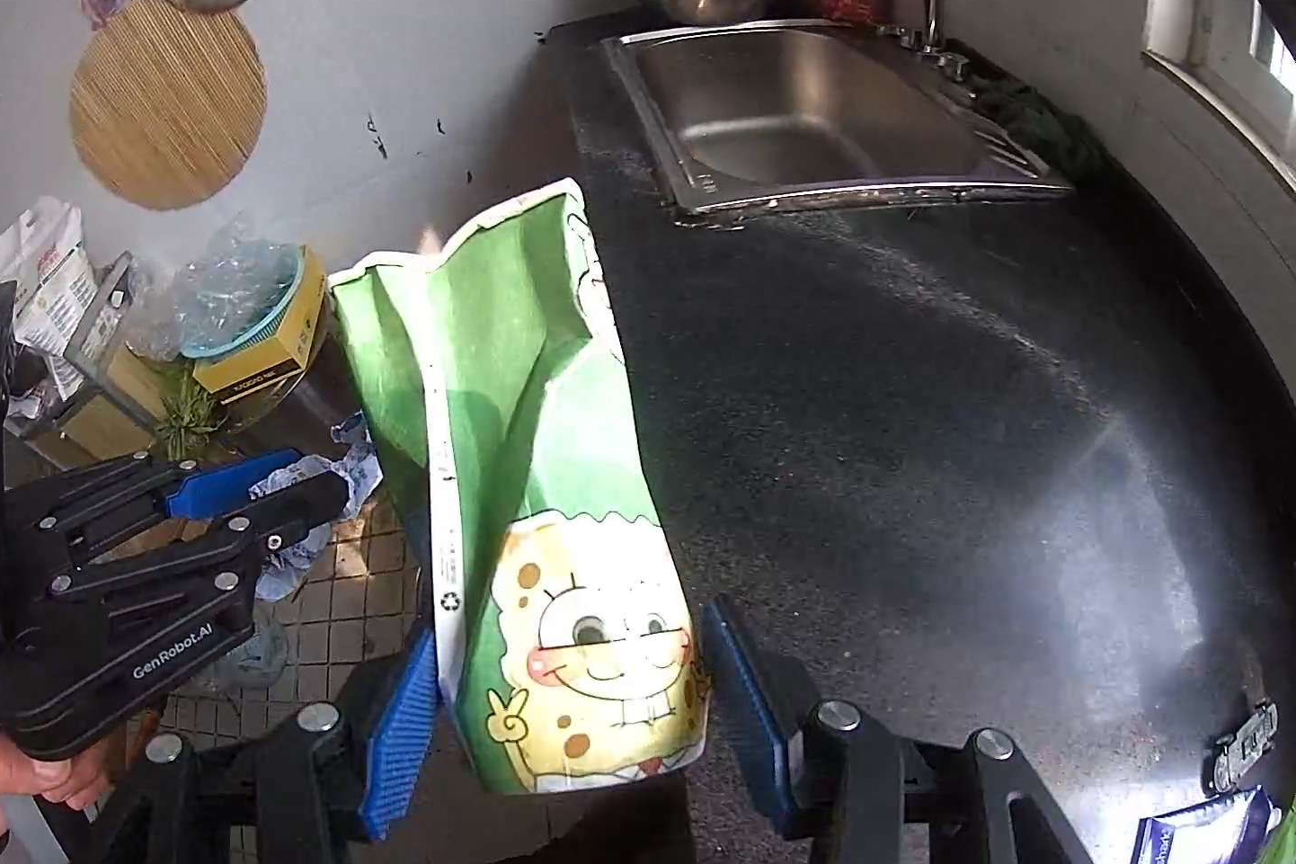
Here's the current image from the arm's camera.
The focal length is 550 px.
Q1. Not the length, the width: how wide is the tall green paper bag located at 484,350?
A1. It's about 4.6 cm across.

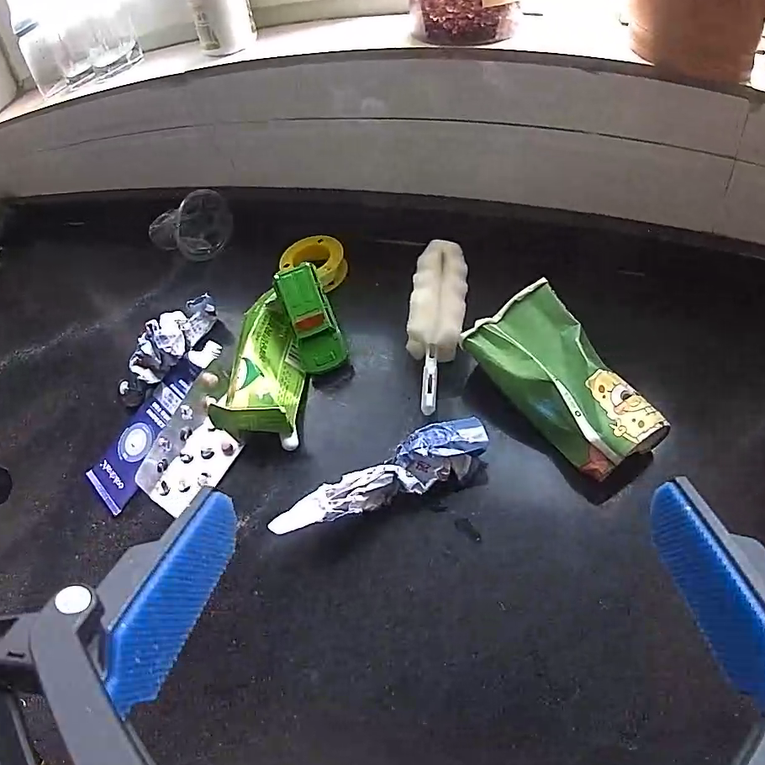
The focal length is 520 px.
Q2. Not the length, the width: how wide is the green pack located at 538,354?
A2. It's about 5.8 cm across.

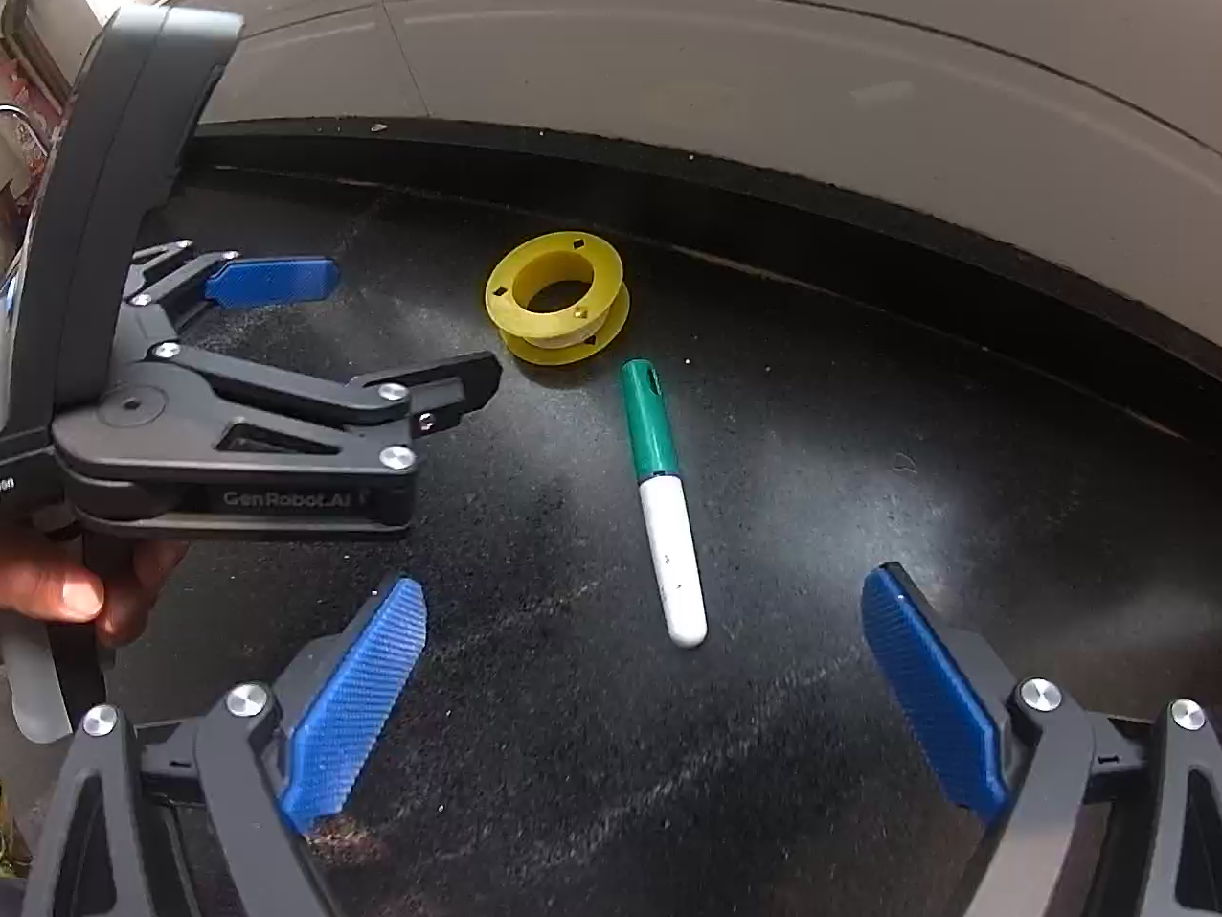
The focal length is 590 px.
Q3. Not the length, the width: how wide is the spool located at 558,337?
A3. It's about 5.4 cm across.

